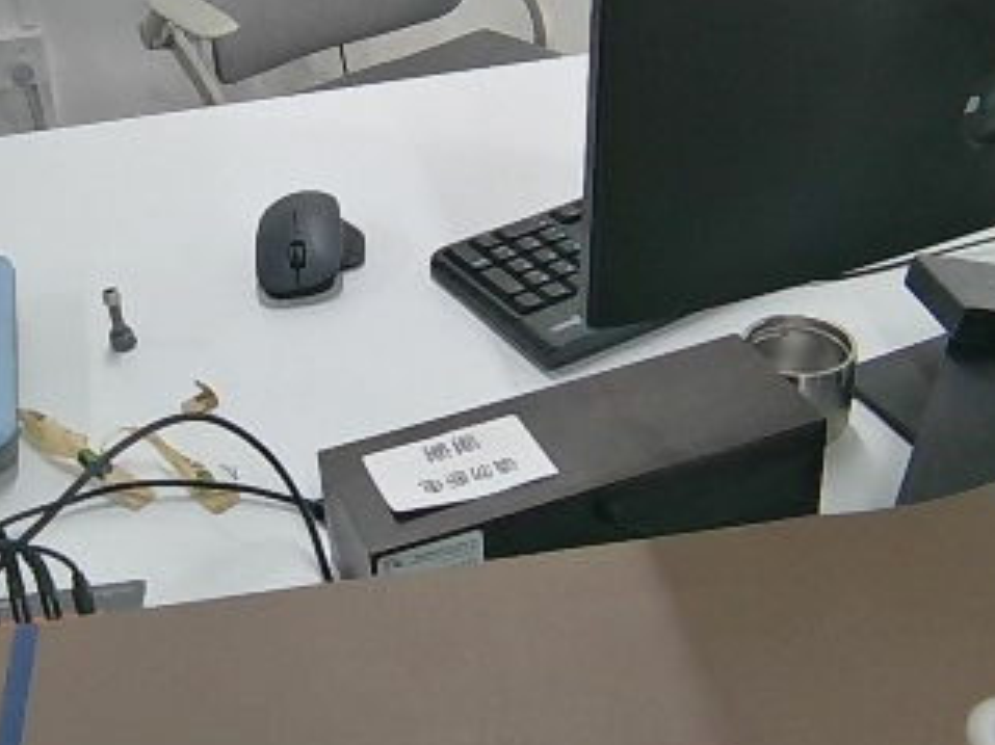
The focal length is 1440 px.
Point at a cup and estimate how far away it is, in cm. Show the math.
Pixel: (812, 350)
Opposite edges: (779, 315), (850, 403)
Size in the image = √((850 - 779)² + (403 - 315)²) = 113 px
Actual size ≈ 5.9 cm
Distance from the camera = focal length · actual size / size in the image = 1440 · 5.9 / 113 = 75.2 cm
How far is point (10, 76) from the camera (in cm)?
246.5
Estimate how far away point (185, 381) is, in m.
0.877
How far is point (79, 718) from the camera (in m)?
0.526
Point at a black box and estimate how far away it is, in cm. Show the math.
Pixel: (697, 441)
Opposite edges: (327, 499), (819, 417)
Size in the image = √((819 - 327)² + (499 - 417)²) = 499 px
Actual size ≈ 23.2 cm
Distance from the camera = focal length · actual size / size in the image = 1440 · 23.2 / 499 = 66.9 cm
